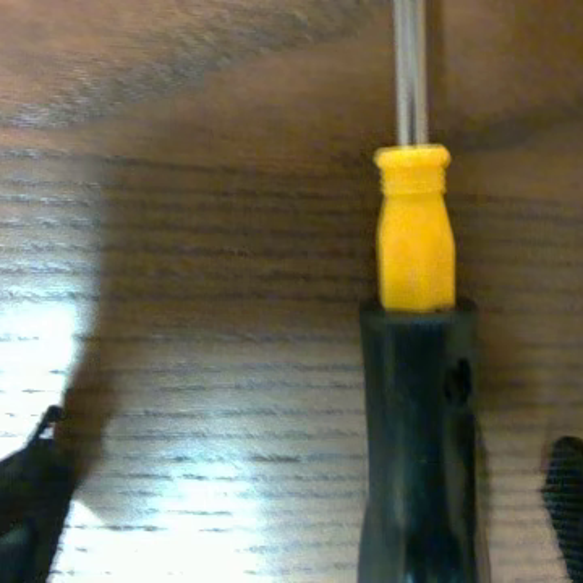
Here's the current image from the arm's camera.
- So is the stubby yellow-and-black screwdriver left of the fingers, or right of them?
1) left
2) right
- 2
